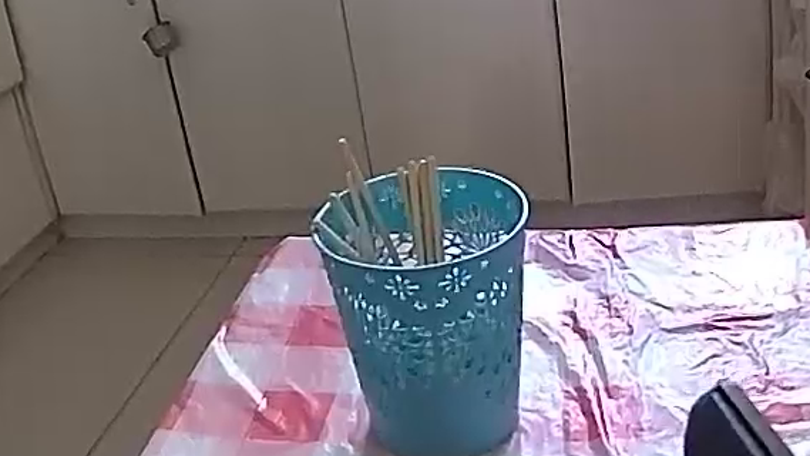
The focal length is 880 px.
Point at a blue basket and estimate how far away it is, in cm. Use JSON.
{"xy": [430, 332], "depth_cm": 48.6}
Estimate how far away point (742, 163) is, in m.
1.43
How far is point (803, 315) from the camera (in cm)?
58.6
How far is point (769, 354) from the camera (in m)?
0.56
